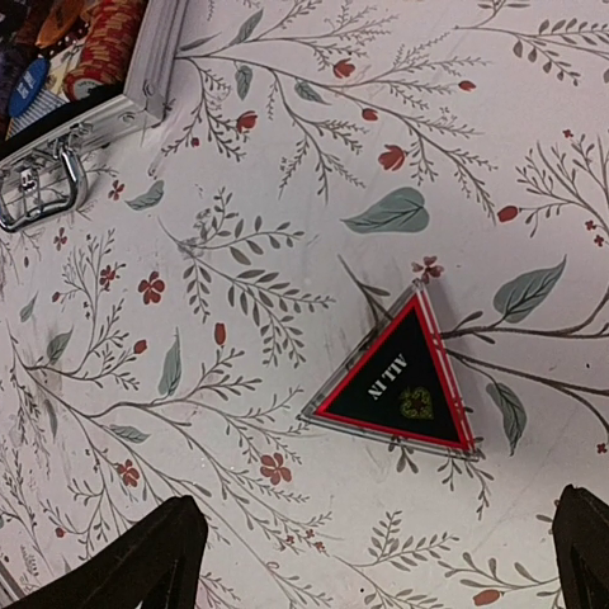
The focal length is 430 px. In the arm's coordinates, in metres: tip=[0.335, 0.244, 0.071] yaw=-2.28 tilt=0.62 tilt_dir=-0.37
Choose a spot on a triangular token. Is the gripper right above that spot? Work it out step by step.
Triangular token: at (392, 390)
Going straight down, the gripper lands at: (416, 463)
Gap right in the picture ≈ -0.008 m
Gap up in the picture ≈ 0.029 m
Picture right, in the arm's axes = (cos(yaw), sin(yaw)) = (cos(-2.28), sin(-2.28)) = (-0.651, -0.759)
Picture up, in the arm's axes = (-sin(yaw), cos(yaw)) = (0.759, -0.651)
Move = gap right · picture right + gap up · picture up = -0.008 · (-0.651, -0.759) + 0.029 · (0.759, -0.651) = (0.027, -0.013) m
Target = tip + move = (0.335, 0.244) + (0.027, -0.013) = (0.362, 0.231) m
Distance to move = √(0.027² + (-0.013)²) = 0.030 m
Lined up (within 0.02 m)? 0.030 ≥ 0.02, so no
